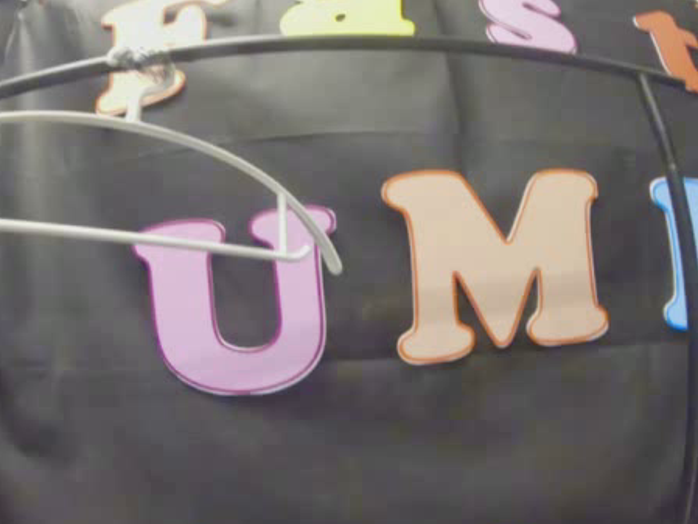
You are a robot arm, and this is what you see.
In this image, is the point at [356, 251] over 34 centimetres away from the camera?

yes

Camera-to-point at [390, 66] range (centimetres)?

Roughly 79.0 centimetres from the viewpoint.

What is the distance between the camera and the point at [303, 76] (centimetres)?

The camera is 78.3 centimetres from the point at [303, 76].

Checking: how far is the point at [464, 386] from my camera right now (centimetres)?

Close to 69.2 centimetres.

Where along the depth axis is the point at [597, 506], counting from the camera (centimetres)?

I'd say 63.7 centimetres.

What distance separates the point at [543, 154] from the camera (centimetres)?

Roughly 75.6 centimetres from the viewpoint.

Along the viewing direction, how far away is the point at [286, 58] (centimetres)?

79.4 centimetres from the camera.

